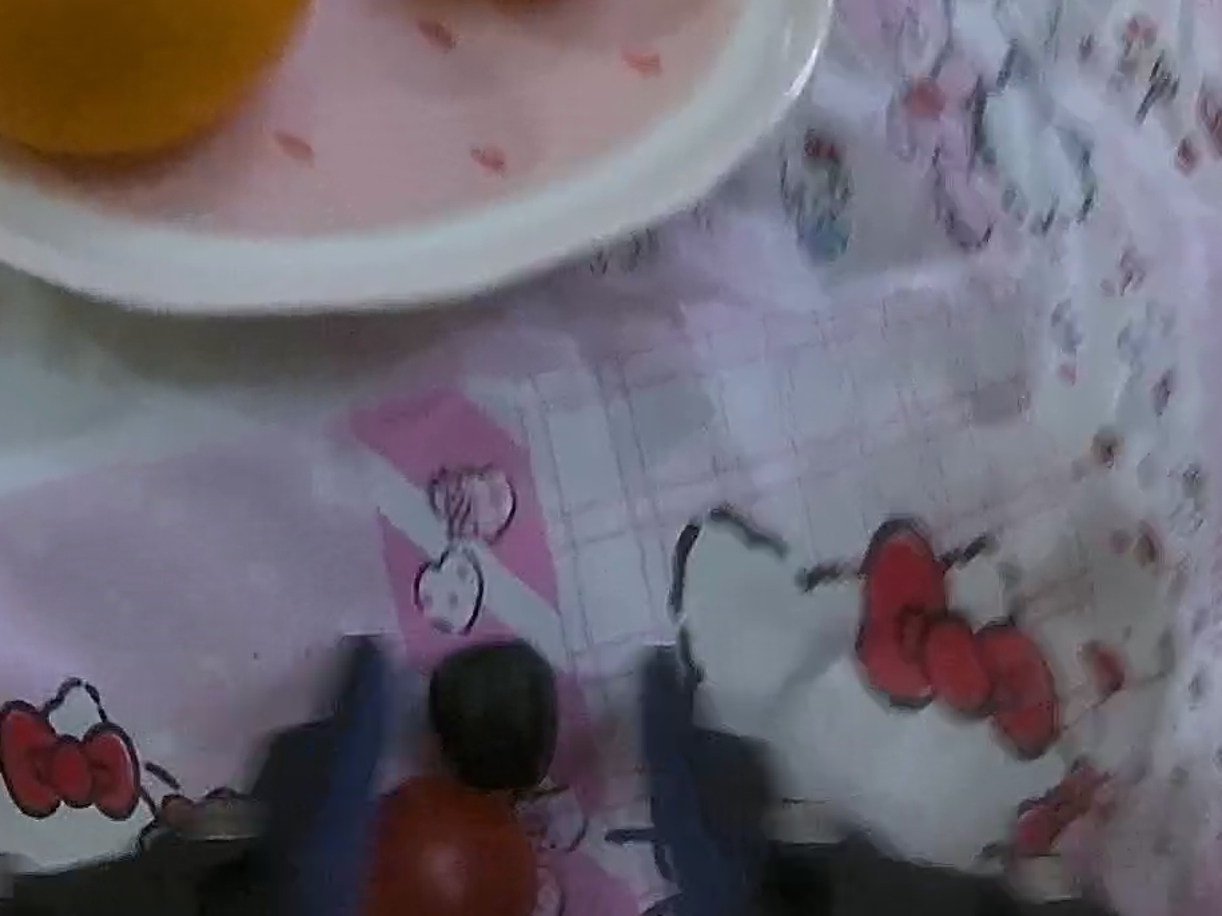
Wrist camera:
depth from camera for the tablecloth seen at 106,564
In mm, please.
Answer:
Roughly 112 mm.
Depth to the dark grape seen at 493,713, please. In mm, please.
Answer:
Roughly 117 mm.
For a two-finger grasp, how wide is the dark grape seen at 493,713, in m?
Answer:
Roughly 0.020 m.
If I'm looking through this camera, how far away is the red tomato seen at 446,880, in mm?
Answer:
Roughly 104 mm.
